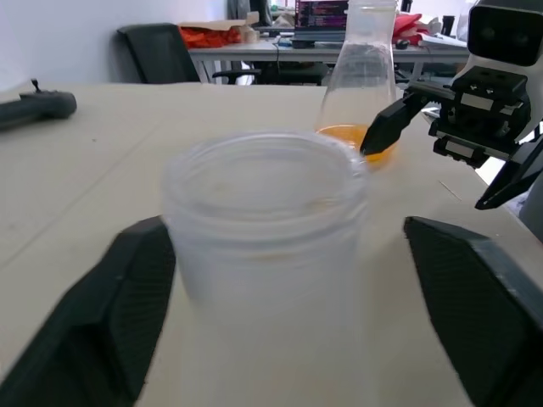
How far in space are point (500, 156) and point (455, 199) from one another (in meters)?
0.085

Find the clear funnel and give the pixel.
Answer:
[268,212]

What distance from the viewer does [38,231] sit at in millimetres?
273

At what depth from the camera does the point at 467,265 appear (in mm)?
70

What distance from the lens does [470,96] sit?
0.234 m

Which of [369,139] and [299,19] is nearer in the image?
[369,139]

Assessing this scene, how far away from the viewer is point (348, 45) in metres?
0.329

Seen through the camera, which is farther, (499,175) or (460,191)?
(460,191)

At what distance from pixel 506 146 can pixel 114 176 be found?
355mm

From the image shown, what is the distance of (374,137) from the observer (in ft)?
0.774

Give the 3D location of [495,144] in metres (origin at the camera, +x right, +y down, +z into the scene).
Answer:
(0.161, -0.044, 0.237)

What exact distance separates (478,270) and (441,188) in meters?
0.294

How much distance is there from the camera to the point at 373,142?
0.238 m

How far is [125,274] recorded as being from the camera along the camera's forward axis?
63 mm

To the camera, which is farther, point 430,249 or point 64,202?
point 64,202

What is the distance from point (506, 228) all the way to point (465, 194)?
5.3 cm

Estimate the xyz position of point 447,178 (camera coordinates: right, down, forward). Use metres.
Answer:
(0.184, -0.028, 0.346)

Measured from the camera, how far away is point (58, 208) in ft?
0.995
